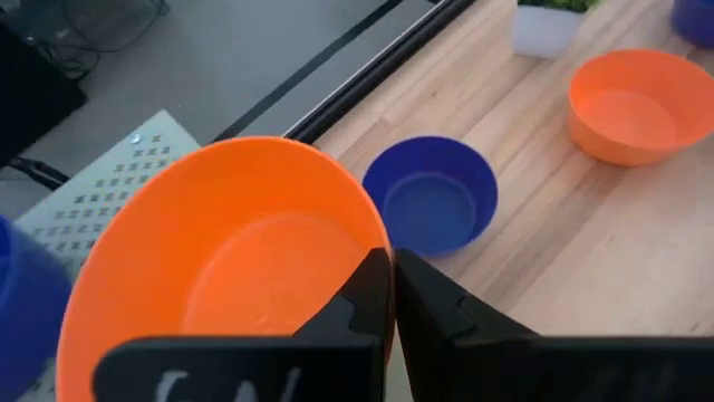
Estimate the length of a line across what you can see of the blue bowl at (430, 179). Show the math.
Physical size ≈ 11.4 cm
Edge pixels: (409, 139), (461, 246)
Size in the image = √((461 - 409)² + (246 - 139)²) = 119 px
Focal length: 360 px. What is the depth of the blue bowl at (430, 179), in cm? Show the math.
Depth = focal length · physical size / size in the image = 360 · 11.4 / 119 = 34.5 cm
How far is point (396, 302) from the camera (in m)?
0.094
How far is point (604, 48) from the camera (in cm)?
41.7
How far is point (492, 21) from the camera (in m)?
0.471
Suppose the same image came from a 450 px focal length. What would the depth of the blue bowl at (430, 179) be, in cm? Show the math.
Depth = focal length · physical size / size in the image = 450 · 11.4 / 119 = 43.1 cm
